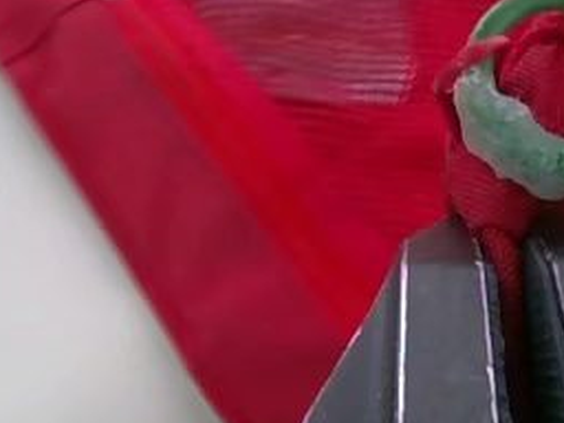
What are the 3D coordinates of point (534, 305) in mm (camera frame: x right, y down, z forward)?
(23, 9, 76)

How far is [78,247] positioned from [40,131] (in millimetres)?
39

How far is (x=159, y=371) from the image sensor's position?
20.3cm

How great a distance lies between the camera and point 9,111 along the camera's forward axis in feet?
0.82

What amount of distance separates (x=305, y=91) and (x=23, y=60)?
8.2 cm

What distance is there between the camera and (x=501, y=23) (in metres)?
0.09

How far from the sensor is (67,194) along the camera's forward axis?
23.1 cm

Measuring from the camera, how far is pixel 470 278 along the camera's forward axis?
75 mm

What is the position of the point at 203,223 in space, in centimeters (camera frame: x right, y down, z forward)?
(-1.9, 0.3, 21.7)

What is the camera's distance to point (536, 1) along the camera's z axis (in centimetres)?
9.0

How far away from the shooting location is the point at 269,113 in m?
0.23

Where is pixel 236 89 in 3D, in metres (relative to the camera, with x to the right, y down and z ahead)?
(-0.012, -0.034, 0.237)

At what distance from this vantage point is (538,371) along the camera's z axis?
7.2cm

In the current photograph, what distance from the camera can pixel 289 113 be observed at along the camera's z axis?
23.2 centimetres
